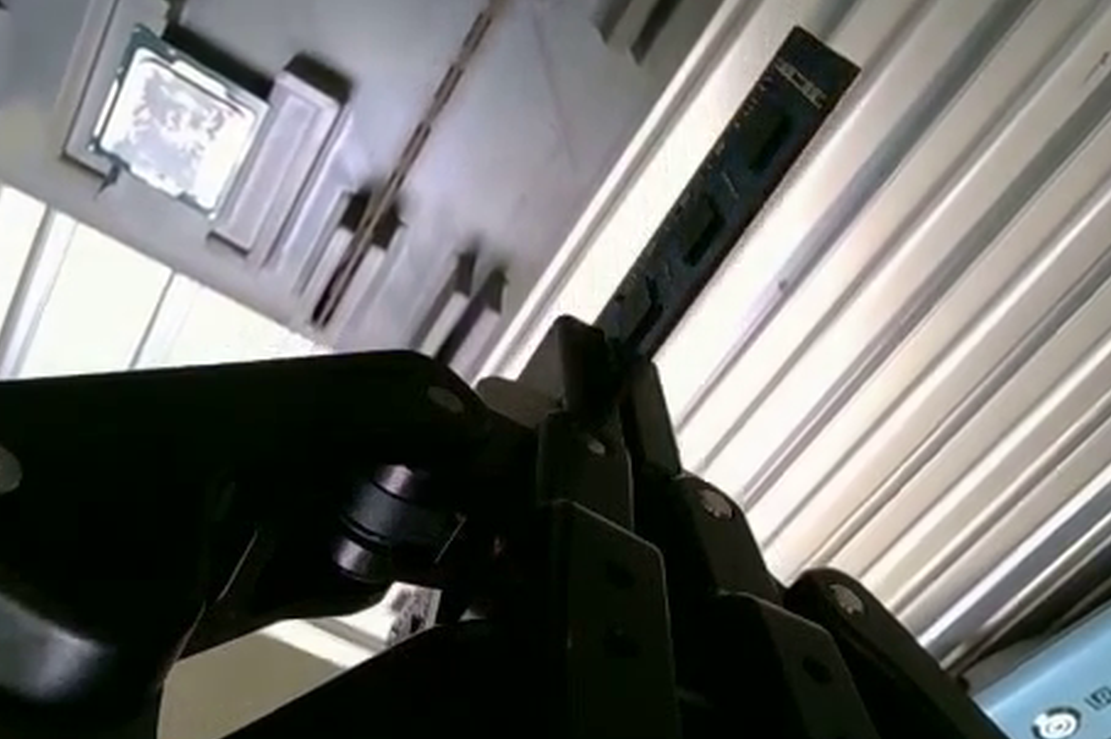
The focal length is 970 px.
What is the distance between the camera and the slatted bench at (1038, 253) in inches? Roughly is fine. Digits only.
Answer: 12
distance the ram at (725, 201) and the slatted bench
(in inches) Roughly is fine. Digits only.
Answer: 8
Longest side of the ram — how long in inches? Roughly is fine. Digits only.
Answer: 2
